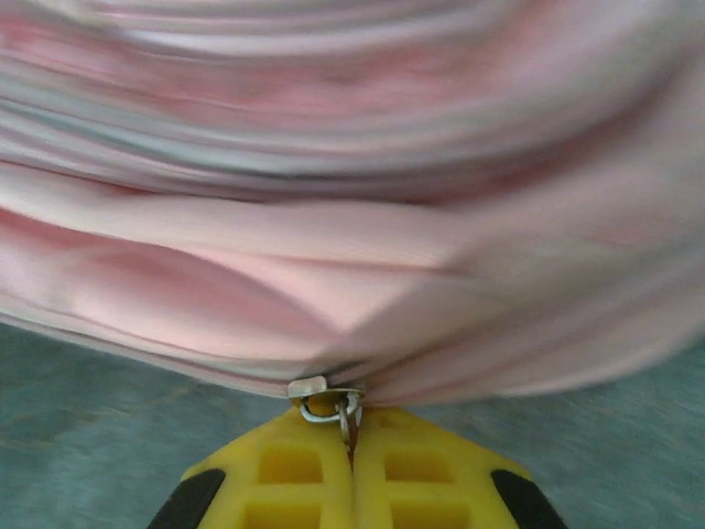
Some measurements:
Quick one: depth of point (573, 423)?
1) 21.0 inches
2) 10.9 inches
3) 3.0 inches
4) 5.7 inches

4

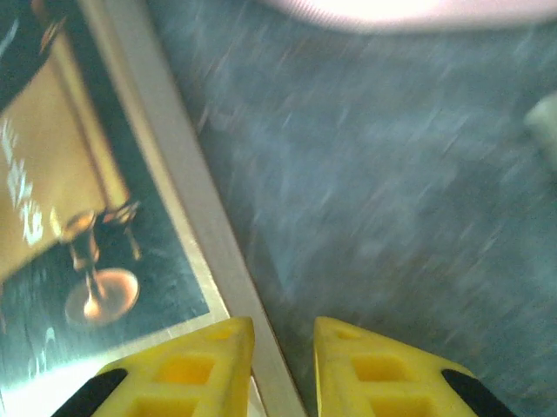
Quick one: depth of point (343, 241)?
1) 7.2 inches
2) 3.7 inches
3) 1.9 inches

2

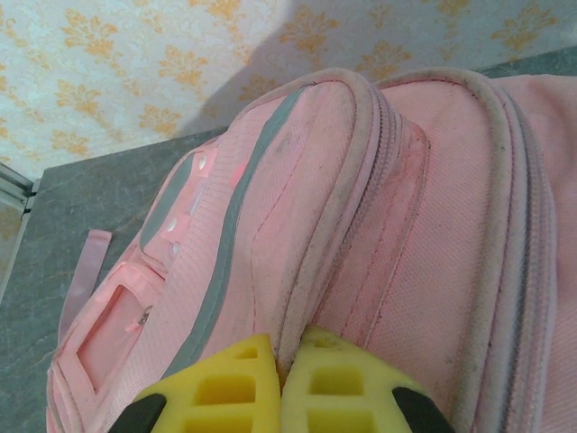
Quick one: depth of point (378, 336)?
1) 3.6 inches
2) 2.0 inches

1

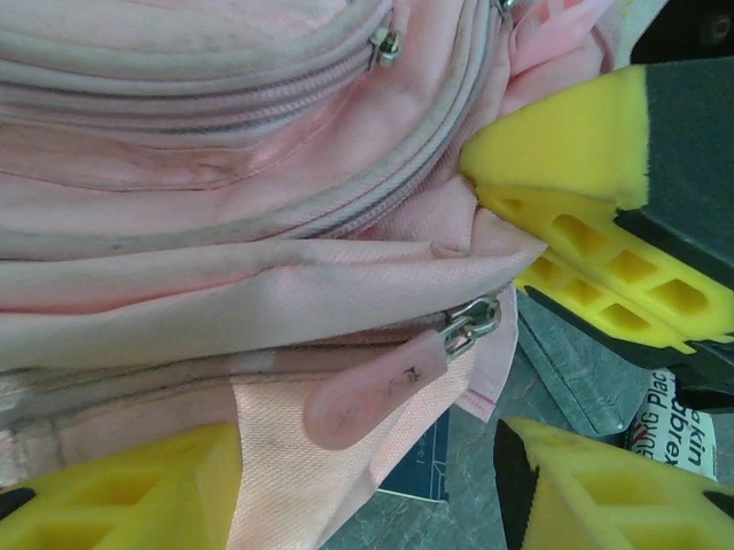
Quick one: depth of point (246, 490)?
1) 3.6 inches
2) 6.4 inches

1

